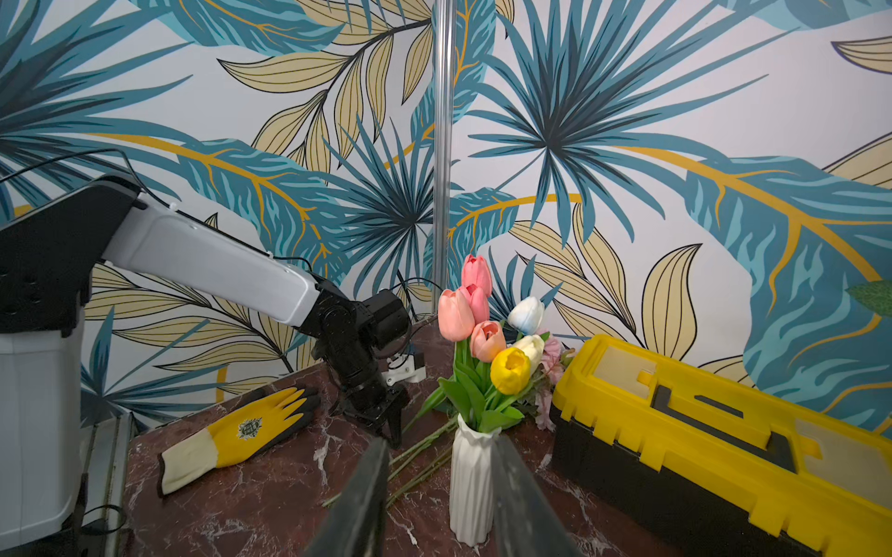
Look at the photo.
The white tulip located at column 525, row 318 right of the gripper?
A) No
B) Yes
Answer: B
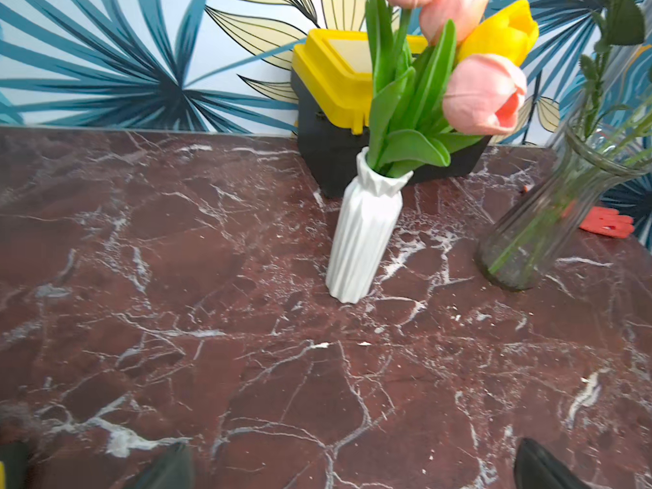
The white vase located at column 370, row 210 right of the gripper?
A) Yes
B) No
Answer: A
